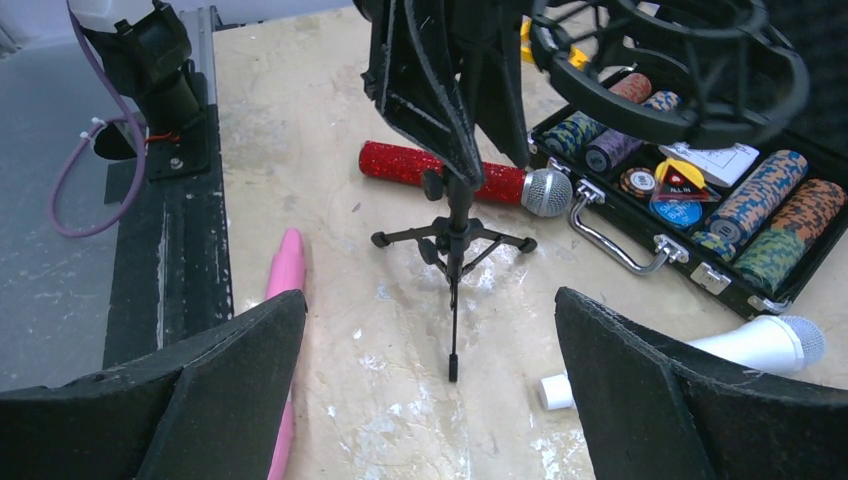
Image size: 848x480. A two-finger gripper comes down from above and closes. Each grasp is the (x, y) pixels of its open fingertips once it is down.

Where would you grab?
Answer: [[268, 264], [318, 261]]

